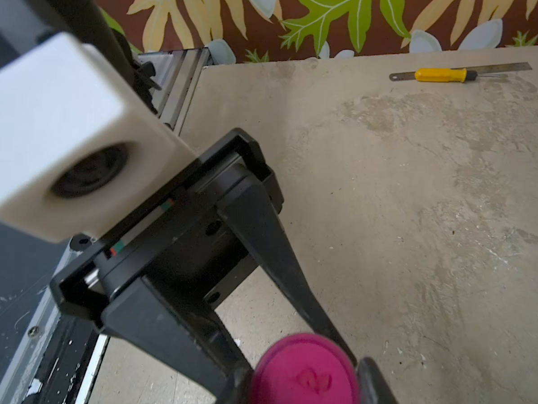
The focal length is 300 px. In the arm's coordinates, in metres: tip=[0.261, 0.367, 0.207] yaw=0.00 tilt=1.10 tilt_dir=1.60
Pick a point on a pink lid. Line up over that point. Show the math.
Pink lid: pixel (305, 403)
Where the gripper would land: (302, 378)
Gap right in the image ≈ 0.001 m
Gap up in the image ≈ -0.007 m
Image right, in the arm's axes = (cos(yaw), sin(yaw)) = (cos(0.00), sin(0.00)) = (1.000, 0.000)
Image up, in the arm's axes = (-sin(yaw), cos(yaw)) = (0.000, 1.000)
Move = gap right · image right + gap up · image up = 0.001 · (1.000, 0.000) + (-0.007) · (0.000, 1.000) = (0.001, -0.007) m
Target = tip + move = (0.261, 0.367) + (0.001, -0.007) = (0.262, 0.360) m
Length of the move = √(0.001² + (-0.007)²) = 0.007 m
Lined up before the move (within 0.02 m)? 0.007 < 0.02, so yes
